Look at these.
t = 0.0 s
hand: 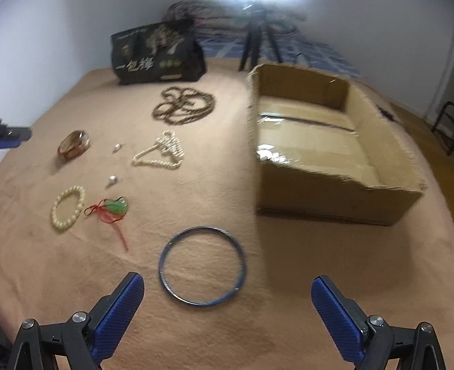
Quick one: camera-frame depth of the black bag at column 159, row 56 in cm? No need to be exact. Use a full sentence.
The black bag at column 159, row 56 has a depth from the camera of 38 cm.
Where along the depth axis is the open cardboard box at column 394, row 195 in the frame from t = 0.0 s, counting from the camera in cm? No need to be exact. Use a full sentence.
As far as I can tell, the open cardboard box at column 394, row 195 in the frame from t = 0.0 s is 13 cm from the camera.
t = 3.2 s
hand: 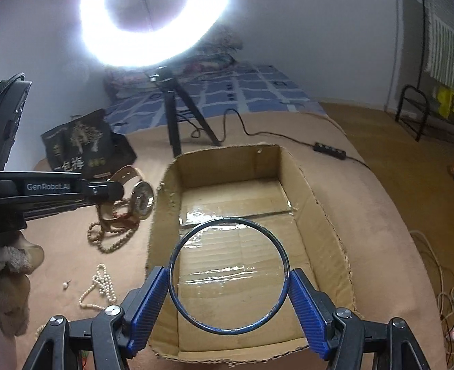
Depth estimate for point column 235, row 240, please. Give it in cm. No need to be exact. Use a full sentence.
The camera is separated from point column 235, row 240 by 25 cm.
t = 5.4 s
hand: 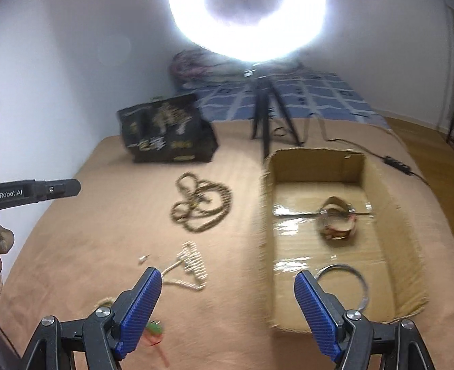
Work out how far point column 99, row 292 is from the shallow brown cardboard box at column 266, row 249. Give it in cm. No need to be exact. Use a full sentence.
Between point column 99, row 292 and the shallow brown cardboard box at column 266, row 249, the distance is 25 cm.
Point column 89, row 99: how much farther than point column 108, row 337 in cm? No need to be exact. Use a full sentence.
Along the depth axis, point column 89, row 99 lies beyond point column 108, row 337 by 54 cm.
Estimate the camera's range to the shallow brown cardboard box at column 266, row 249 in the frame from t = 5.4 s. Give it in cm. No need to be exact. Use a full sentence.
The shallow brown cardboard box at column 266, row 249 in the frame from t = 5.4 s lies at roughly 19 cm from the camera.
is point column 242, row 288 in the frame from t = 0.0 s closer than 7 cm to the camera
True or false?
False
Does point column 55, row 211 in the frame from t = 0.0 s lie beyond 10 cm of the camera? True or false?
True
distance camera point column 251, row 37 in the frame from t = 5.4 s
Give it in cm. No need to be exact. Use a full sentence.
Point column 251, row 37 in the frame from t = 5.4 s lies at roughly 29 cm from the camera.
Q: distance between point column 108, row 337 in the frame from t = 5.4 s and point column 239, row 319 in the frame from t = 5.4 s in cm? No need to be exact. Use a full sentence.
Between point column 108, row 337 in the frame from t = 5.4 s and point column 239, row 319 in the frame from t = 5.4 s, the distance is 17 cm.
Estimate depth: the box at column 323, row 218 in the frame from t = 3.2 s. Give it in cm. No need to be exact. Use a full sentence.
Along the camera's viewing axis, the box at column 323, row 218 in the frame from t = 3.2 s is 19 cm out.
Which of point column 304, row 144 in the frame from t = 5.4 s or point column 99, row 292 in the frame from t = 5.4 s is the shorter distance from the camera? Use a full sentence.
Comparing point column 304, row 144 in the frame from t = 5.4 s and point column 99, row 292 in the frame from t = 5.4 s, the smaller distance from the camera belongs to point column 99, row 292 in the frame from t = 5.4 s.
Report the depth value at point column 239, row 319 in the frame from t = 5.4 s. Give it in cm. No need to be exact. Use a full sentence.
Point column 239, row 319 in the frame from t = 5.4 s is at a depth of 19 cm.
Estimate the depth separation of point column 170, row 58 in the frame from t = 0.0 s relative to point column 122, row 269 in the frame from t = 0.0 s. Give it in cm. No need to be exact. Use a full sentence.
The depth of point column 170, row 58 in the frame from t = 0.0 s minus the depth of point column 122, row 269 in the frame from t = 0.0 s comes out to 23 cm.
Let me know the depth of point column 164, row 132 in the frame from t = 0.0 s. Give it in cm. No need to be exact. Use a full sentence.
Along the camera's viewing axis, point column 164, row 132 in the frame from t = 0.0 s is 27 cm out.
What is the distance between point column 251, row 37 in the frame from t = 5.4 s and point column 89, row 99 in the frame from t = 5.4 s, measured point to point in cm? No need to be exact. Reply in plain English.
Straight-line distance, point column 251, row 37 in the frame from t = 5.4 s to point column 89, row 99 in the frame from t = 5.4 s: 61 cm.
